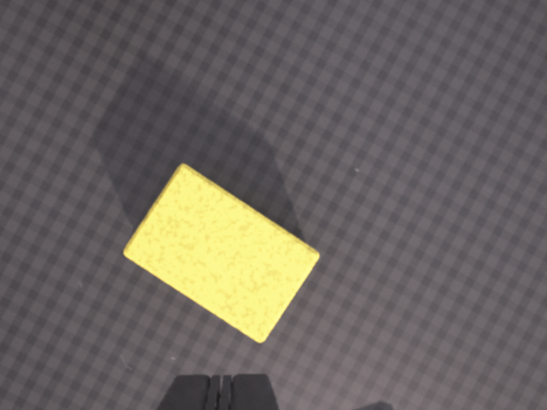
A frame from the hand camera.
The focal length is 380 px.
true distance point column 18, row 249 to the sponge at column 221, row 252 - 12.7 cm
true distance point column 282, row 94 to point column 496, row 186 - 14.2 cm
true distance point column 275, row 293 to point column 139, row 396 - 11.0 cm
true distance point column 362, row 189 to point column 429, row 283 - 7.0 cm
